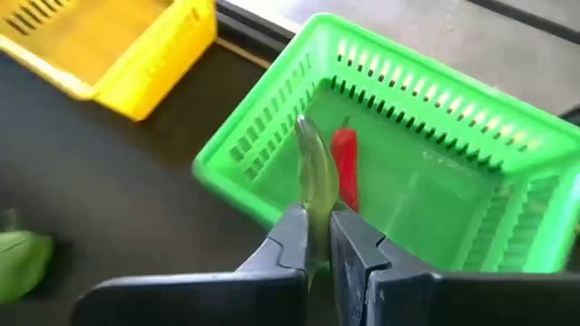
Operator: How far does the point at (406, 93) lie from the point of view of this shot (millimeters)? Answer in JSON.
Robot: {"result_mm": 168}
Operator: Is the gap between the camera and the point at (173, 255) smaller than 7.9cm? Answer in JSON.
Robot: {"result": false}
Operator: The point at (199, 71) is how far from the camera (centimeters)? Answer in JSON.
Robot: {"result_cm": 22.0}
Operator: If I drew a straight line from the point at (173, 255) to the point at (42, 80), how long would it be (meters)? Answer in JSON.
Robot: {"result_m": 0.175}
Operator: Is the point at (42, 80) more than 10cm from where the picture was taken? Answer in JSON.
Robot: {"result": true}
